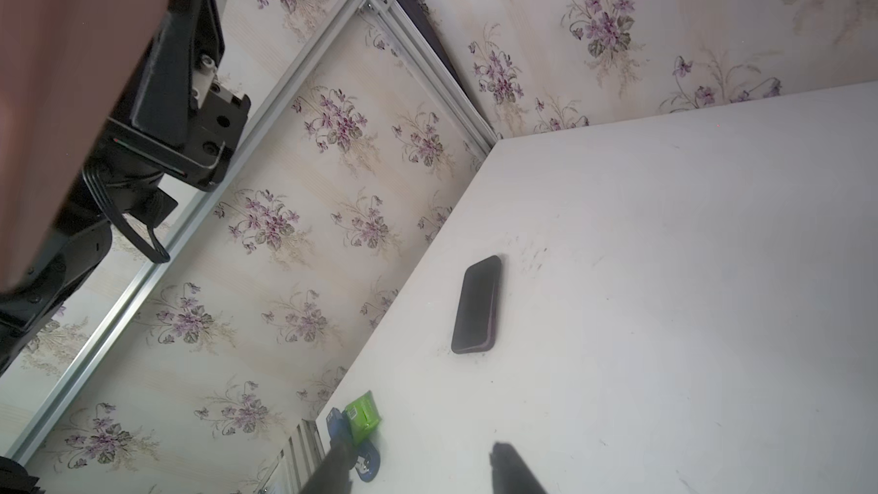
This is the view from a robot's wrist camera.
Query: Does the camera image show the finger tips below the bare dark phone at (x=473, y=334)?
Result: Yes.
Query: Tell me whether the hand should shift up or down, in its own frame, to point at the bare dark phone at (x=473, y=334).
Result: Down.
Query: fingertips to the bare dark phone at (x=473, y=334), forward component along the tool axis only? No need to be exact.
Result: 32 cm.
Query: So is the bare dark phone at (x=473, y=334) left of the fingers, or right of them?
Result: Right.
